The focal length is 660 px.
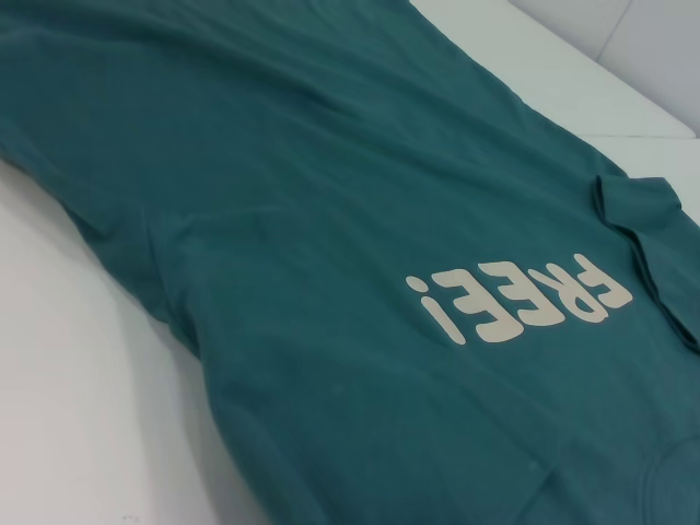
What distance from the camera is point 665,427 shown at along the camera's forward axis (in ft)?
1.127

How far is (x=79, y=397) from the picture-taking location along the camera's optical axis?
239 mm

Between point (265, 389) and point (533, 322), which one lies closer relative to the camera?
point (265, 389)

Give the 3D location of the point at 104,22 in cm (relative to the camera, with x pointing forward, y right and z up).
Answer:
(46.5, -16.5, 16.9)

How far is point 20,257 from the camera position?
279 mm

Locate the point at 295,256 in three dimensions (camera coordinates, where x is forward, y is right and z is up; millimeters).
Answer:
(341, -24, 5)

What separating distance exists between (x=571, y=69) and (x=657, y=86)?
12.7 centimetres

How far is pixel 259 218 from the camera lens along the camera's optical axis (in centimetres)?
35.5

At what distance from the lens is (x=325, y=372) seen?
0.283 meters

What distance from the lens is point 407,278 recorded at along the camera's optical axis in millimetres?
362

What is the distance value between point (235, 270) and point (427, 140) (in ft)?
0.812

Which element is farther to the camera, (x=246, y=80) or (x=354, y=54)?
(x=354, y=54)

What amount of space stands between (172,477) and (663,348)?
0.305m

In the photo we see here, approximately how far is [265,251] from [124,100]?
0.143m

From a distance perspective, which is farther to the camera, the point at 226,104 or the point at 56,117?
the point at 226,104

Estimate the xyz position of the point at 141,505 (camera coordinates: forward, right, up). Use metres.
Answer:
(0.217, -0.065, -0.077)

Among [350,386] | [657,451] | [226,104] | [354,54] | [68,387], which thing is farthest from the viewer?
[354,54]

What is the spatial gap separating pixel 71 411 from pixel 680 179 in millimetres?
630

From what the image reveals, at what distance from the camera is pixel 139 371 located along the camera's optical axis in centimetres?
25.8

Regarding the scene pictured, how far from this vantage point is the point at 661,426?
0.343 m

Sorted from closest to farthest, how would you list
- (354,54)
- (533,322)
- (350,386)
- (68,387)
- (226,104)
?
(68,387) → (350,386) → (533,322) → (226,104) → (354,54)

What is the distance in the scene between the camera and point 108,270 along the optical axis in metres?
0.292

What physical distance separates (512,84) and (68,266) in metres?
0.557
